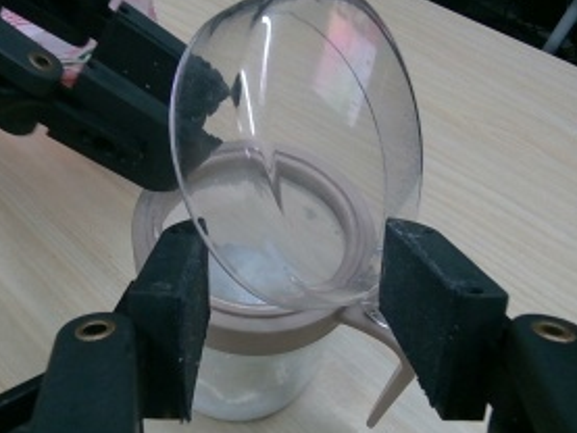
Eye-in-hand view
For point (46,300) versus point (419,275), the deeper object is point (46,300).
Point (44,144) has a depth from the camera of 281 millimetres.
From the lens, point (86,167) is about 273 millimetres away.
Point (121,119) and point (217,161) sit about 28 millimetres from each other.
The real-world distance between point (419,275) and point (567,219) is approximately 282 millimetres.
